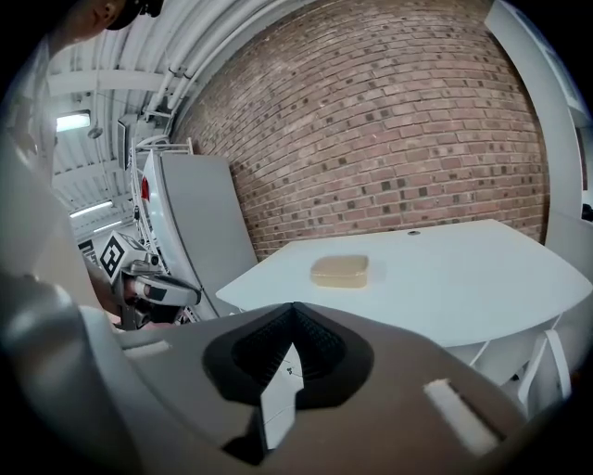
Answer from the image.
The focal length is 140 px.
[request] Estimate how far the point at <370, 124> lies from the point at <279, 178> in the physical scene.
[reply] 60.1 centimeters
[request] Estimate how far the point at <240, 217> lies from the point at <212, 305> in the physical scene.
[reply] 63.7 centimeters
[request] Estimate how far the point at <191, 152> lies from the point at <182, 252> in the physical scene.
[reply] 115.7 centimeters
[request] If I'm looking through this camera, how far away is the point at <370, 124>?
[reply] 53.3 centimeters
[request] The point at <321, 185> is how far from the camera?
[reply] 75.6 centimeters
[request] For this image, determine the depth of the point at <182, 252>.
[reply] 62.5 centimeters
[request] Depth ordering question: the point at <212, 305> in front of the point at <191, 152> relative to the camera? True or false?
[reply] True
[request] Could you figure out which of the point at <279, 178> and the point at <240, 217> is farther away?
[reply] The point at <240, 217>
